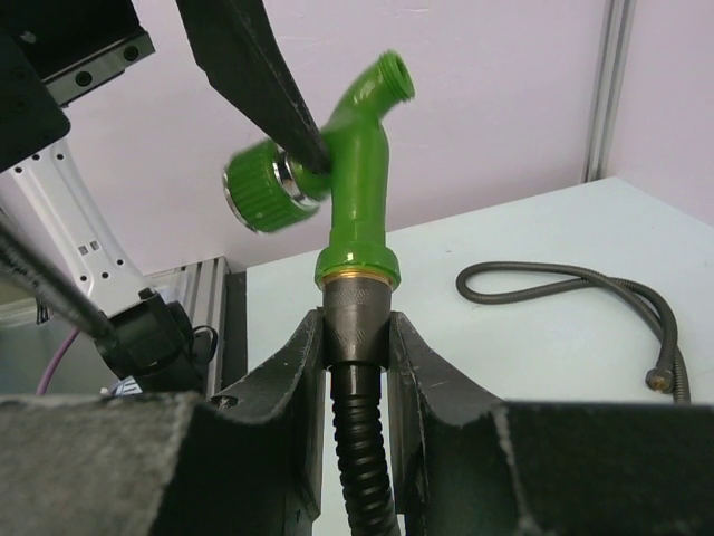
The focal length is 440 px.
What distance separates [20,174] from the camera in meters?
0.394

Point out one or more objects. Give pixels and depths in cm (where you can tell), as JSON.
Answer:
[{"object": "grey braided hose", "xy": [558, 278], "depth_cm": 59.9}, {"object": "ribbed black hose", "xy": [359, 447], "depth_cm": 12.5}, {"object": "green water faucet", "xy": [359, 168]}, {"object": "green knob", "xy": [259, 192], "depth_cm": 17.4}]

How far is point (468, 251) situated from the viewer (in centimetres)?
68.7

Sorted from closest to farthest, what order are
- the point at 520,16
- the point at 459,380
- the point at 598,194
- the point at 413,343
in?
the point at 459,380
the point at 413,343
the point at 520,16
the point at 598,194

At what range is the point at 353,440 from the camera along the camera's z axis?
0.413 ft

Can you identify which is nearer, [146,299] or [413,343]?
[413,343]

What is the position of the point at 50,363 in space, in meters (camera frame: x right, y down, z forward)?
(-0.409, 0.122, 0.567)

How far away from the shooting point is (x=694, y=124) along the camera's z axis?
62.8 centimetres

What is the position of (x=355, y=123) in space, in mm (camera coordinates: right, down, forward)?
(-2, -56, 166)

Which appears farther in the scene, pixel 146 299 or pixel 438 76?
pixel 438 76

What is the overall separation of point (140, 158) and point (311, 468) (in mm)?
698

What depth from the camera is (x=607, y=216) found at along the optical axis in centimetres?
70.8

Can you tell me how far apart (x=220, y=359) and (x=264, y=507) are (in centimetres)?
54.8

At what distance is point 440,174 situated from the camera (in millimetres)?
797

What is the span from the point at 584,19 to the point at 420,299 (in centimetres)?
53.8

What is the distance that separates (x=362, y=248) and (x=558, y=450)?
0.365ft

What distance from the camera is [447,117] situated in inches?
29.28

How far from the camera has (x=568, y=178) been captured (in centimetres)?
85.9
